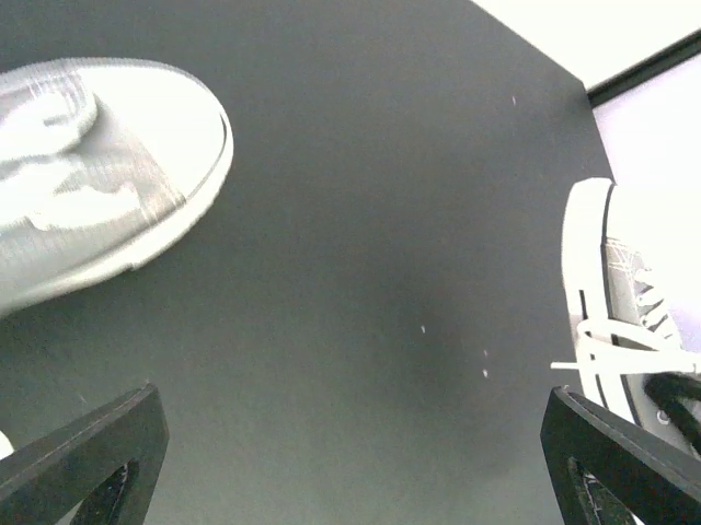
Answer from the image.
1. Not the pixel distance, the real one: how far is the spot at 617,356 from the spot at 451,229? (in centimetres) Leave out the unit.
16.9
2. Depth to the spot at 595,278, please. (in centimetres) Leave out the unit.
27.9
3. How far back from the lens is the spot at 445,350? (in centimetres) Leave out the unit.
34.1
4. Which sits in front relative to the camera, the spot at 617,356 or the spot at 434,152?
spot at 617,356
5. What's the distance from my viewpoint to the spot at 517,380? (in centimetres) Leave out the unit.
39.3
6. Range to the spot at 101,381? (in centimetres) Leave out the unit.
19.0
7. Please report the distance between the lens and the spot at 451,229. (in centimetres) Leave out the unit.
39.1
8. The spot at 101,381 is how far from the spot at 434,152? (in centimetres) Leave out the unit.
33.1
